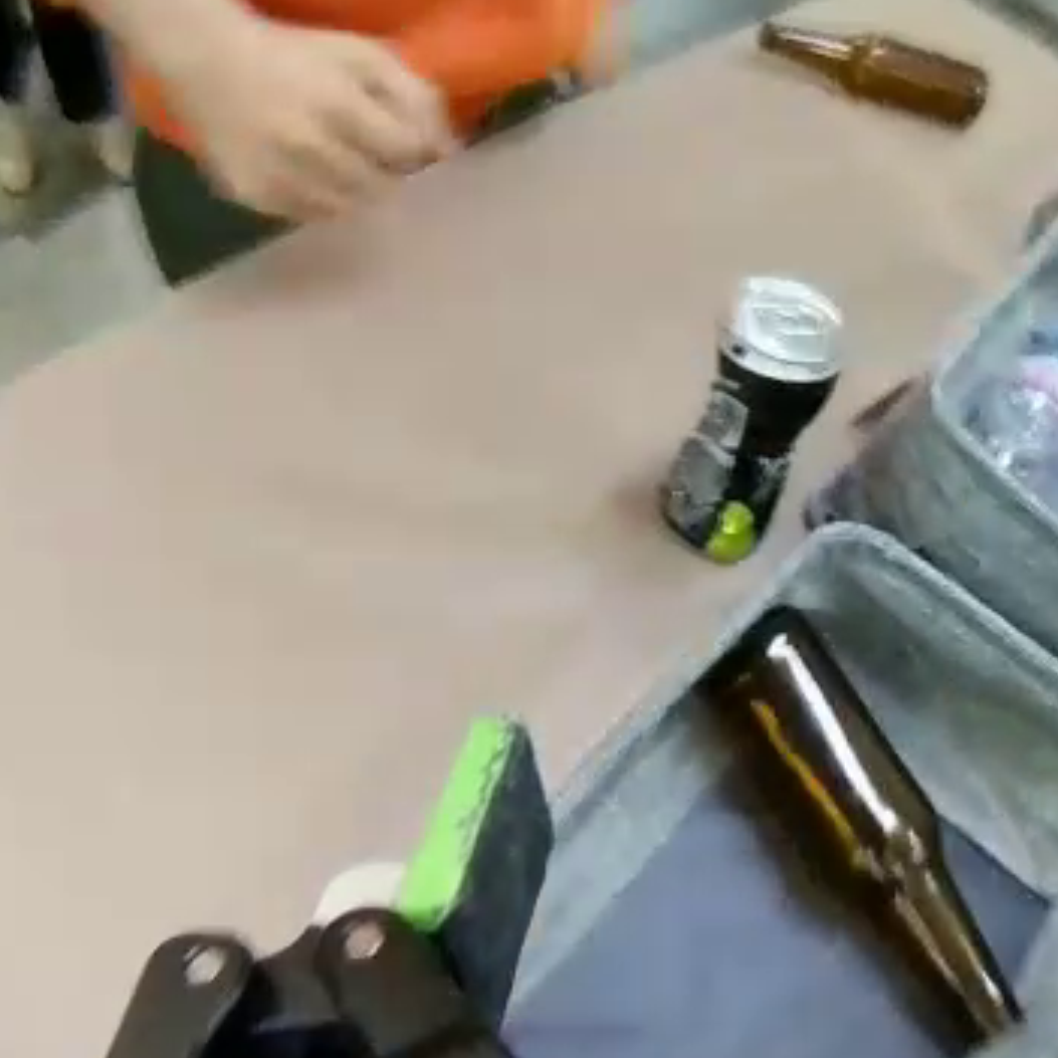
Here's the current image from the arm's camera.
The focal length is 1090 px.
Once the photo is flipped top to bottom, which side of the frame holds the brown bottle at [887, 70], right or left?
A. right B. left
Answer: A
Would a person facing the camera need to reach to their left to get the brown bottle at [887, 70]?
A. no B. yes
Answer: B
